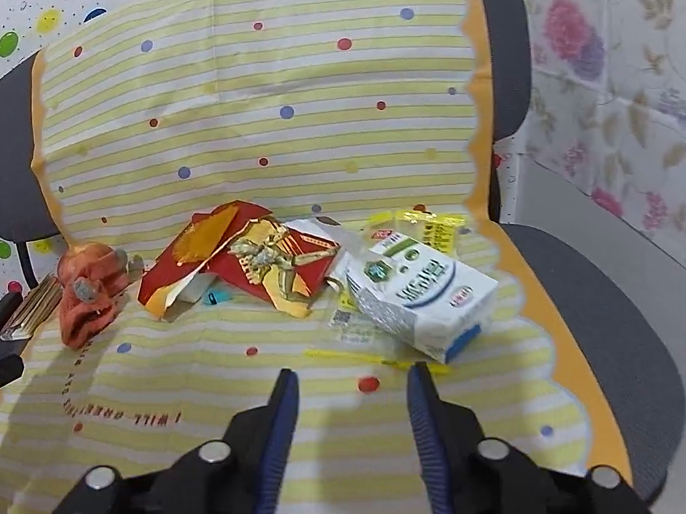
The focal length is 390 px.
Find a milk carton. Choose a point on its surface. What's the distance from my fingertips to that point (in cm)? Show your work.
Where the fingertips would meet: pixel (353, 392), depth ≈ 12.9 cm
Milk carton: pixel (436, 303), depth ≈ 26.4 cm
Forward = object depth - fingertip depth = 26.4 - 12.9 = 13.5 cm
Right of the fingertips ≈ 5.9 cm
Down from the fingertips ≈ -2.5 cm
Distance = √(forward² + right² + down²) = √(13.5² + 5.9² + (-2.5)²) = 14.9 cm
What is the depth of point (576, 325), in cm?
26.5
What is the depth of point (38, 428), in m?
0.243
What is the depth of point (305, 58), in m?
0.355
